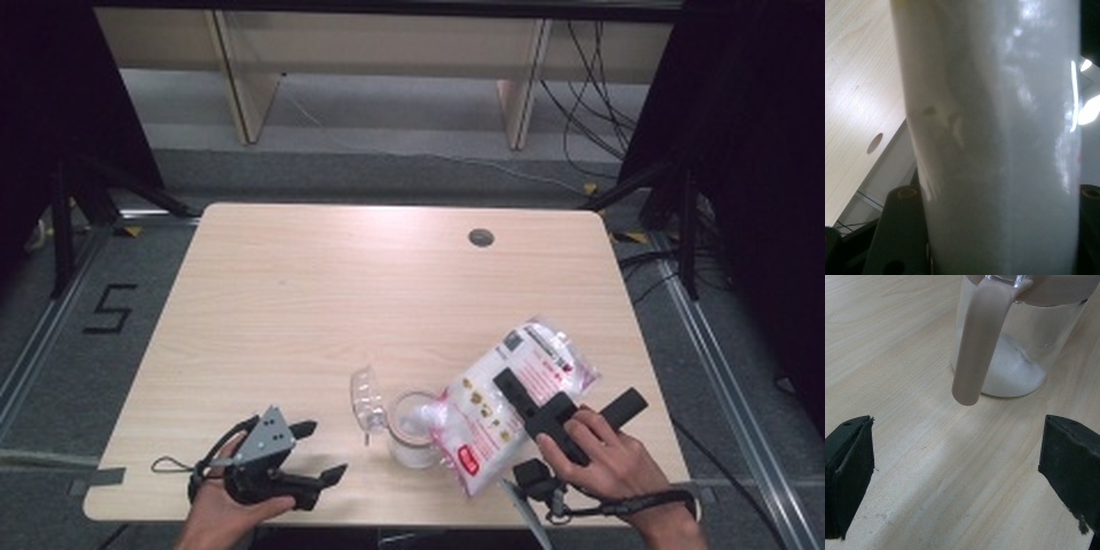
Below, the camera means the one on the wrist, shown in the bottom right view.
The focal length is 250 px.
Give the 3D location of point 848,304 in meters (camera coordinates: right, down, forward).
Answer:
(-0.119, -0.113, 0.248)

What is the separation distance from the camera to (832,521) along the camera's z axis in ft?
0.211

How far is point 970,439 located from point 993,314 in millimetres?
83

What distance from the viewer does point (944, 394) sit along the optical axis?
19.0 cm

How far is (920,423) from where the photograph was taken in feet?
0.559

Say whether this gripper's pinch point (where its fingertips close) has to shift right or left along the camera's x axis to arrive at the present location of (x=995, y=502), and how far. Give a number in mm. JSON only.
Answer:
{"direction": "right", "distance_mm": 20}

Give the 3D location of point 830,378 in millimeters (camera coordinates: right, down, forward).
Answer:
(-102, -26, 182)

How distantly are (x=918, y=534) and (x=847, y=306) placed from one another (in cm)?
23.0

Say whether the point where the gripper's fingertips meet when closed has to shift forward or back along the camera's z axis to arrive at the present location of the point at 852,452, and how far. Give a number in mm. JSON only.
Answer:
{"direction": "back", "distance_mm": 41}

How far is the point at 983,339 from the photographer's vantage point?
12.2 cm

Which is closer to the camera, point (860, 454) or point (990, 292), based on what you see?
point (860, 454)

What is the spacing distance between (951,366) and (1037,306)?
95 mm

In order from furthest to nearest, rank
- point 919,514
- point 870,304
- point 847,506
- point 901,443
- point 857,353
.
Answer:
point 870,304 > point 857,353 > point 901,443 > point 919,514 > point 847,506

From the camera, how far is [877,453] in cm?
15.1

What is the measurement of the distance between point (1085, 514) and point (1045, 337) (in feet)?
0.370

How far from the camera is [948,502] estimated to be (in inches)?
5.52

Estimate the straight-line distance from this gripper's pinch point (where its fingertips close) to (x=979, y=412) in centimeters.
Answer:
7.3

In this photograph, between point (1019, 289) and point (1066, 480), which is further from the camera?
point (1019, 289)

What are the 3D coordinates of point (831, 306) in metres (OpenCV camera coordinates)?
(-0.134, -0.108, 0.241)

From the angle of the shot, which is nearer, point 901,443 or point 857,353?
point 901,443

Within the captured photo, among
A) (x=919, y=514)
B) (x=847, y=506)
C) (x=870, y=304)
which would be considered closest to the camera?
(x=847, y=506)

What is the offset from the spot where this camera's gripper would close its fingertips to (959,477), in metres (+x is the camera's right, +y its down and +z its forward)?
(-0.001, 0.032, 0.037)

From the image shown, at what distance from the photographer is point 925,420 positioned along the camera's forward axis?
0.172 meters

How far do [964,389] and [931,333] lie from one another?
0.374 feet

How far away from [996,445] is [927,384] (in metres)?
0.071

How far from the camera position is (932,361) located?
0.211 meters

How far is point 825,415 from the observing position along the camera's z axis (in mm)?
162
